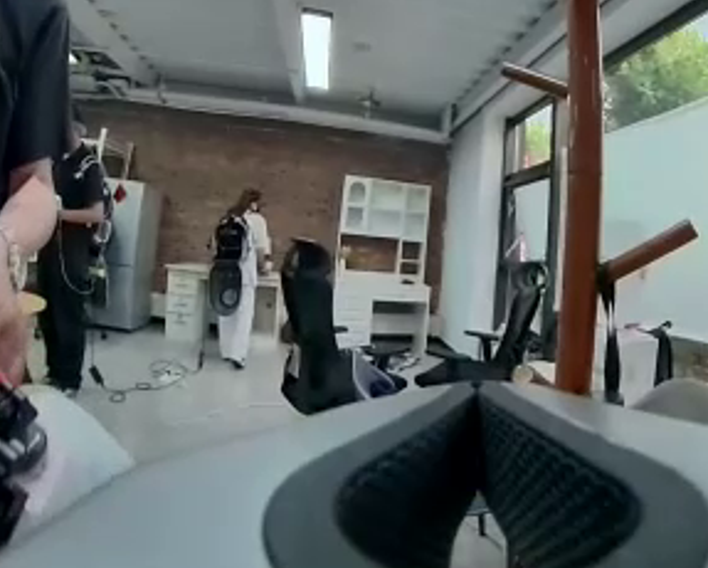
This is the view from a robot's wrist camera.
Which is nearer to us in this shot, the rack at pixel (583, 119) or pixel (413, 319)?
the rack at pixel (583, 119)
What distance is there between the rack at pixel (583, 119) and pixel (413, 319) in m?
approximately 4.54 m
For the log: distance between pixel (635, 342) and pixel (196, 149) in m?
approximately 4.83 m
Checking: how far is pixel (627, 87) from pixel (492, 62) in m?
approximately 1.51 m
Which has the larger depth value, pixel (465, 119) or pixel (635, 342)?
pixel (465, 119)
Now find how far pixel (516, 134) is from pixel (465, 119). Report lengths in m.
approximately 0.79 m
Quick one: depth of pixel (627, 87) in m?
approximately 1.78 m
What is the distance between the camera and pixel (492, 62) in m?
approximately 2.93 m
